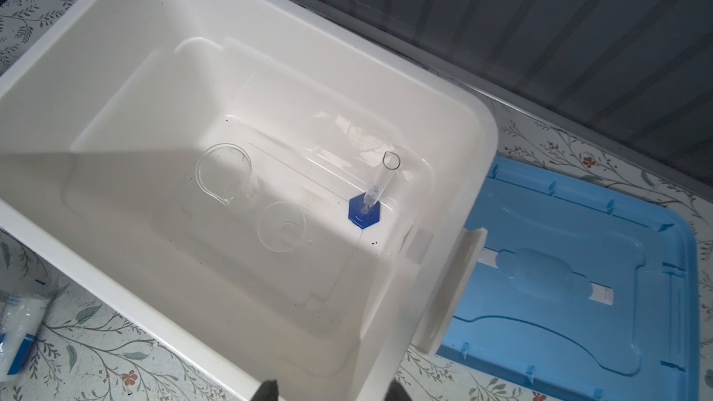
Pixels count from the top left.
Does the white bin at (x=445, y=101) lie to the left of the claw here? Answer: no
Would the fingertips undershoot the white bin at (x=445, y=101) if the gripper advanced 0.08 m? Answer: yes
In the camera frame, which vertical direction should the end effector take to move away from the white bin at (x=445, y=101): up or down? Answer: down
